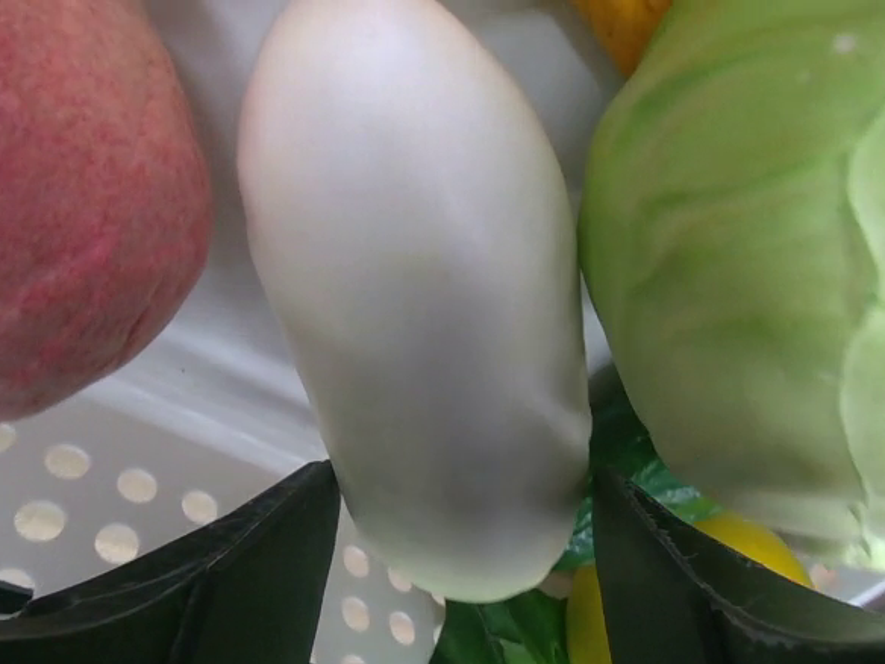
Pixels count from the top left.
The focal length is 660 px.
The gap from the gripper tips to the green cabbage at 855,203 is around 0.102 m.
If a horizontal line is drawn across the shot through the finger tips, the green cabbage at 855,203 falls above it.
